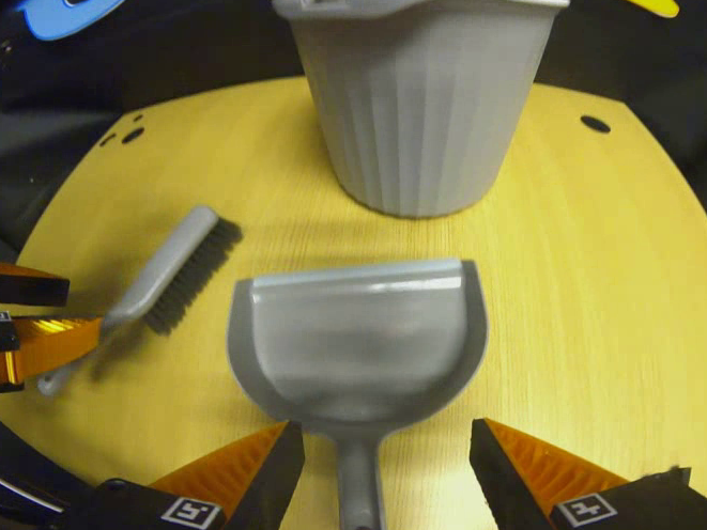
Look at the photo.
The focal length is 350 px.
More than 80mm between the camera and point x=287, y=406? Return a boolean.
true
Tell me the distance from the viewpoint to point x=467, y=170. Give it in mm. No need to be exact.
229
What's farther from the viewpoint: the ribbed grey garbage bin at x=418, y=100 or the dustpan at x=357, y=346?
dustpan
250mm: is point x=401, y=75 farther than that from the camera? Return a boolean.
false
Point x=488, y=50 — depth? Give it in mm. No need to be exact.
137
Point x=98, y=352 is how far from the camera? Give it in mm. No need to be exact.
237
between point x=232, y=454 and point x=471, y=150 which is further from camera
point x=471, y=150
